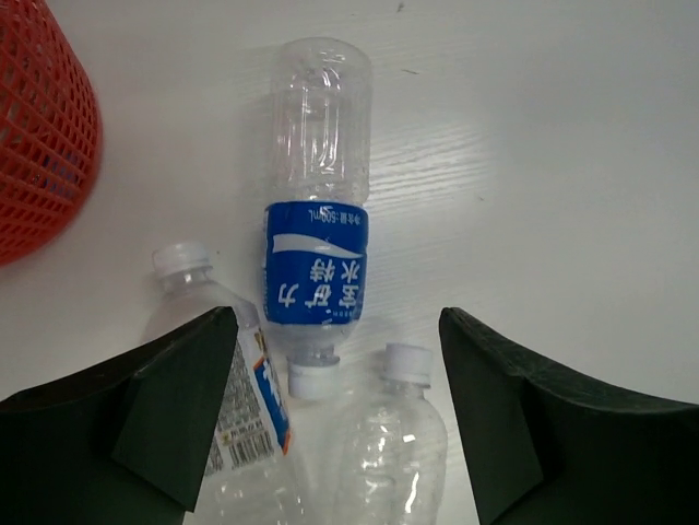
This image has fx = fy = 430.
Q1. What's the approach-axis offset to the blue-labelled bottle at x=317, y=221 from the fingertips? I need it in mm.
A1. 85 mm more.

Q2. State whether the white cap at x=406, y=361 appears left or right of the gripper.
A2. My answer: right.

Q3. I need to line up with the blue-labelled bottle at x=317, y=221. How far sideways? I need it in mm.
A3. I'd say 13 mm left.

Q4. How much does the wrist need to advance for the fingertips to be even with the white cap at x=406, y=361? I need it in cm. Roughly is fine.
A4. The white cap at x=406, y=361: 4 cm.

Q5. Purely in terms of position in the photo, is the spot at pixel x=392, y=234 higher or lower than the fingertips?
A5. In the photo, the spot at pixel x=392, y=234 appears higher than the fingertips.

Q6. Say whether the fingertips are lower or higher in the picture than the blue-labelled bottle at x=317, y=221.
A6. The fingertips are lower in the picture.

